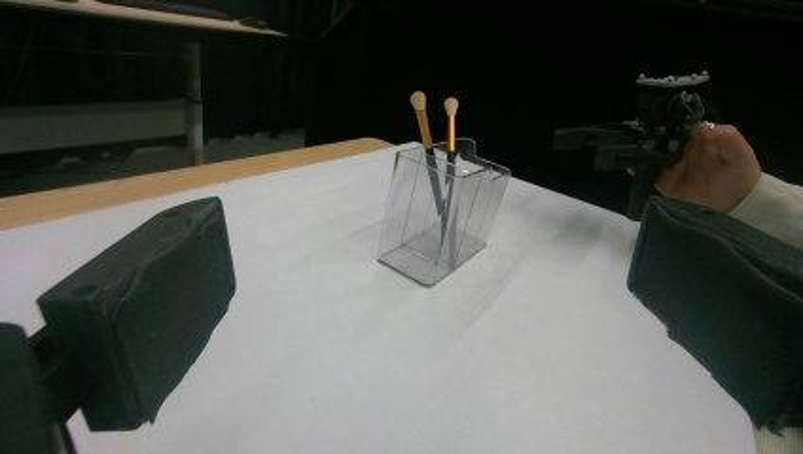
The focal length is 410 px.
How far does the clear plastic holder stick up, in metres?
0.101
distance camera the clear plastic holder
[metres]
0.321
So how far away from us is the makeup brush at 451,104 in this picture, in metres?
0.397
